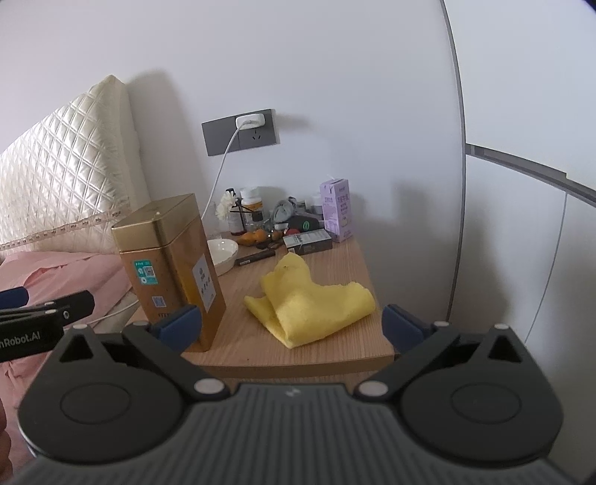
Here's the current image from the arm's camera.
Considering the location of the crumpled yellow cloth @ x=313, y=302, what displacement along the camera's left/right, up/down and forward/back would the purple carton @ x=337, y=209 need to reach it?
1) 6 centimetres left, 14 centimetres up, 22 centimetres back
2) 6 centimetres right, 14 centimetres down, 22 centimetres back
3) 6 centimetres left, 14 centimetres down, 22 centimetres back
4) 6 centimetres right, 14 centimetres up, 22 centimetres back
Answer:
3
Is the width of the purple carton @ x=337, y=209 too great for fingers that open to 12 centimetres?
1) Yes
2) No
Answer:
2
